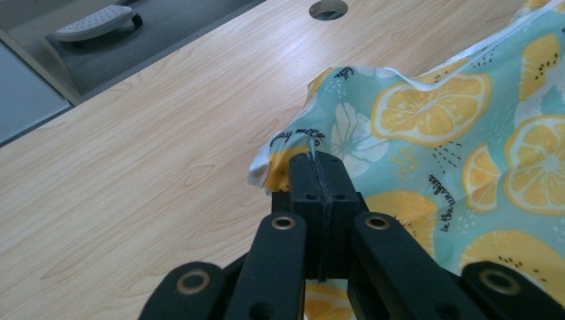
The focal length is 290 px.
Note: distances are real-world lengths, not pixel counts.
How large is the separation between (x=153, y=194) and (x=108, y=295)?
0.083 m

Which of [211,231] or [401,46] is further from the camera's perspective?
[401,46]

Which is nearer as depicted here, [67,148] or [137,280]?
[137,280]

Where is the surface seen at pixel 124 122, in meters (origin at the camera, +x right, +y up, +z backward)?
(-0.170, 0.041, -0.310)

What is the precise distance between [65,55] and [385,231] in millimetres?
1904

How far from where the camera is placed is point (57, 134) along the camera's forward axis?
318mm

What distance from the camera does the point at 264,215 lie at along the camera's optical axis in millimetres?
226

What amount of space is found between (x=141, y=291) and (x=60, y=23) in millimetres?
1277

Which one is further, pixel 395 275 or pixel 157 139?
pixel 157 139

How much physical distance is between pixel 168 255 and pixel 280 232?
0.600 ft

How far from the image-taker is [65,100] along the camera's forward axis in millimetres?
1129

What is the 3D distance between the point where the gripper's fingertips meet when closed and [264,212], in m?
0.121

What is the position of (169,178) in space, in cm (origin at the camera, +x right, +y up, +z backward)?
(-10.2, -1.6, -26.0)

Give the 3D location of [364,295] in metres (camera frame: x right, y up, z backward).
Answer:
(0.020, -0.033, -0.071)

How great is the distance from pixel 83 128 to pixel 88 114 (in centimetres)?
2.2

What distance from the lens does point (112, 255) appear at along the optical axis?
0.228 metres

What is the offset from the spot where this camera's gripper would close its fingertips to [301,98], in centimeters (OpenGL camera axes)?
(0.9, 7.0, -17.6)

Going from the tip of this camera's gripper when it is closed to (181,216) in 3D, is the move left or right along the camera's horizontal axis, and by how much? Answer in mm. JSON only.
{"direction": "left", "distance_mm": 92}

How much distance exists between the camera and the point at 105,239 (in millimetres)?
236

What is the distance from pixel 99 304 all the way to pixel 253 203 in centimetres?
13.3

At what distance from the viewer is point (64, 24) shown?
1077mm

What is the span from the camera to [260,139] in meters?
0.269

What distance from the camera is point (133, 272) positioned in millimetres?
217

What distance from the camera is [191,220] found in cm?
23.4

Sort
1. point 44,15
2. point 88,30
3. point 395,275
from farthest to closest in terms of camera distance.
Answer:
point 88,30 > point 44,15 > point 395,275

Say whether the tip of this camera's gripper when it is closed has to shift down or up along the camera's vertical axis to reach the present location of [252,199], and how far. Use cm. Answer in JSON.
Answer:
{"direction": "down", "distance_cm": 2.4}

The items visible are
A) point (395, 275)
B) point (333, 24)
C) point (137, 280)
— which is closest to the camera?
point (395, 275)
